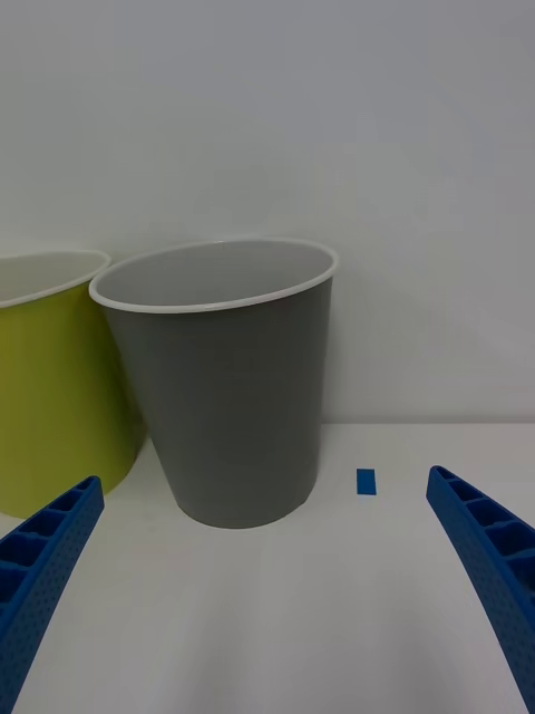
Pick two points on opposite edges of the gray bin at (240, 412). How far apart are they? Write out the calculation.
Actual size: about 28.5 cm
Edge pixels: (213, 242), (213, 526)
Size in pixels = 526 - 242 = 284 px
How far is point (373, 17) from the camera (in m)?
0.367
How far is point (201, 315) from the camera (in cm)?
28.6
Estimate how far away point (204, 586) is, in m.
0.359
